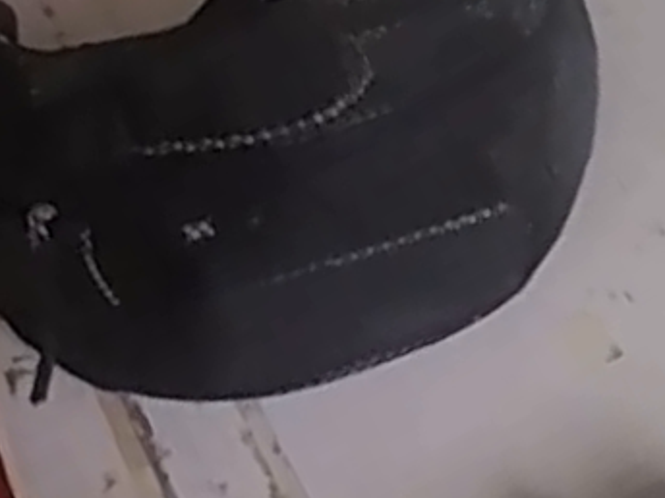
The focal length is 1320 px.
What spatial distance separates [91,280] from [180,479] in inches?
3.22

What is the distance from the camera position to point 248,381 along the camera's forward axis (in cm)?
51.1

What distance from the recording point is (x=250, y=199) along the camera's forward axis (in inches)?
18.00

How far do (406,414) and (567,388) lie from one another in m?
0.06

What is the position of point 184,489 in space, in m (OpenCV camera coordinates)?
(-0.055, 0.090, 0.502)

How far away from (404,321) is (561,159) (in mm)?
88

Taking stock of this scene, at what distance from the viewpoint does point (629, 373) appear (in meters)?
0.52

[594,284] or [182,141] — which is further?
[594,284]

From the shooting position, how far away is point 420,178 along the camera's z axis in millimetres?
474

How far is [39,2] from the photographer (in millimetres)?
690

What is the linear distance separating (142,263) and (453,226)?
0.378ft

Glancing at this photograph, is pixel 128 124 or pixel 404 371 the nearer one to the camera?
pixel 128 124

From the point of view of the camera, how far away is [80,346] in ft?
1.67

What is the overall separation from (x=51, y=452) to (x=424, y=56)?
0.681 feet

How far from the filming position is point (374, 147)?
45.7cm

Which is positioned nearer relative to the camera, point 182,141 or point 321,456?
point 182,141

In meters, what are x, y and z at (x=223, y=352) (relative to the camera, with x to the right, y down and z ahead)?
(-0.041, 0.039, 0.501)

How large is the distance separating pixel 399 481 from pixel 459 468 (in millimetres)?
23

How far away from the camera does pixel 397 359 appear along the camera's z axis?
0.52 metres

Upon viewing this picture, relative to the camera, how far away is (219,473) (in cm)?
50.1

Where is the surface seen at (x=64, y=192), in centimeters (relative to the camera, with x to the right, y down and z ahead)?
(-9.8, -2.1, 48.8)
